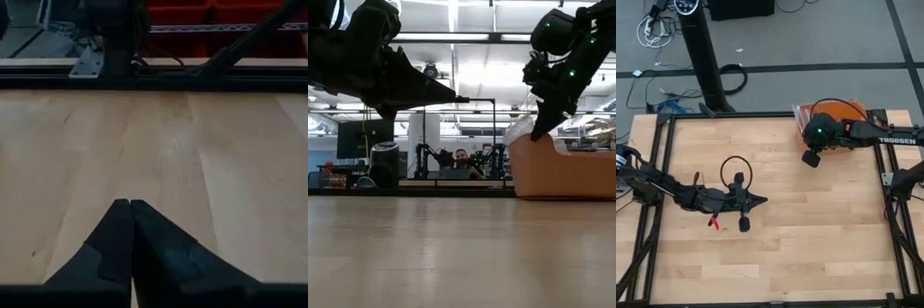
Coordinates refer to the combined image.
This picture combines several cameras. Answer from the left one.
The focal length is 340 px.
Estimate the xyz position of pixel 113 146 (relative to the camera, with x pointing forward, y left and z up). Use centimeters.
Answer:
(40.6, 5.0, 0.9)

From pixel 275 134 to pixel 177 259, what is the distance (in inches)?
16.20

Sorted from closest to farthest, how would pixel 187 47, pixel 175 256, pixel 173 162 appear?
pixel 175 256 → pixel 173 162 → pixel 187 47

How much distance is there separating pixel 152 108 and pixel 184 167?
153mm

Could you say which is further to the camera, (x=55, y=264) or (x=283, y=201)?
(x=283, y=201)

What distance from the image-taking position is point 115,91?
0.558 m

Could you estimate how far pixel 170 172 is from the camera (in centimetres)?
36.7

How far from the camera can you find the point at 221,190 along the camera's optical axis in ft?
1.132

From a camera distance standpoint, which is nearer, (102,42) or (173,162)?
(173,162)

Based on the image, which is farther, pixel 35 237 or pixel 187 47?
pixel 187 47

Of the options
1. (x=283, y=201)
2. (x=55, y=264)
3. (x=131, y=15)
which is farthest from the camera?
(x=131, y=15)

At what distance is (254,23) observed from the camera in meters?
1.750

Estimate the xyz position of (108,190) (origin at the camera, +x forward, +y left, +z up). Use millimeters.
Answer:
(334, 45, -36)

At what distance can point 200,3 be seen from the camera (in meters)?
1.785

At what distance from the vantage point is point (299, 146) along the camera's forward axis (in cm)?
42.5

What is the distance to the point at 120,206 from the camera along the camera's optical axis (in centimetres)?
9.8

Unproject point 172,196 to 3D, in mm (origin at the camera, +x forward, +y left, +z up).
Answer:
(332, -17, -41)

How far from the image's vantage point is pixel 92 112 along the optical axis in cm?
48.7

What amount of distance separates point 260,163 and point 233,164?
0.029 m

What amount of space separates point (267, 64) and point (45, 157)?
461 millimetres

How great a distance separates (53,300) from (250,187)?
1.104 ft

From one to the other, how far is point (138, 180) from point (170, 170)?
1.55 inches

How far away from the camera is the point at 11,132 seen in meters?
0.423
